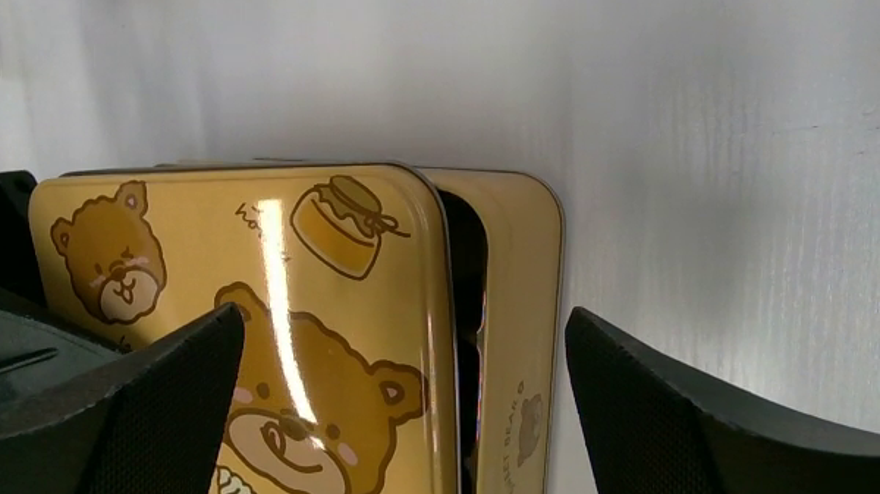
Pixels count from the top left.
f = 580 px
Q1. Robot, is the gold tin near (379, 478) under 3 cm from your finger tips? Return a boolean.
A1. false

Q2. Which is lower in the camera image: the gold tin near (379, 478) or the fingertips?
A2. the gold tin near (379, 478)

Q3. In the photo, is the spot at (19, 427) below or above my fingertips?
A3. below

